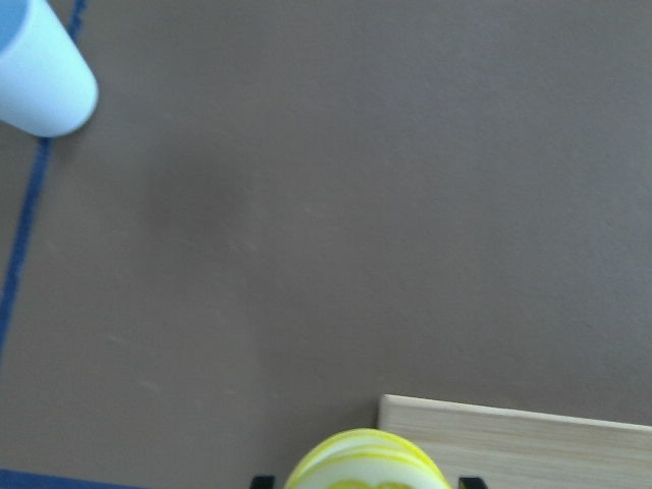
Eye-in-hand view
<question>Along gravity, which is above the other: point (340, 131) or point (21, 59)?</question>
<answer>point (21, 59)</answer>
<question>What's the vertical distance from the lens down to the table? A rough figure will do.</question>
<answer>~28 centimeters</answer>
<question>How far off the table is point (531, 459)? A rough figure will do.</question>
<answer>~2 centimeters</answer>
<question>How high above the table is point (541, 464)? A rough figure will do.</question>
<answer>~2 centimeters</answer>
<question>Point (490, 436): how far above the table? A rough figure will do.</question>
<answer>~2 centimeters</answer>
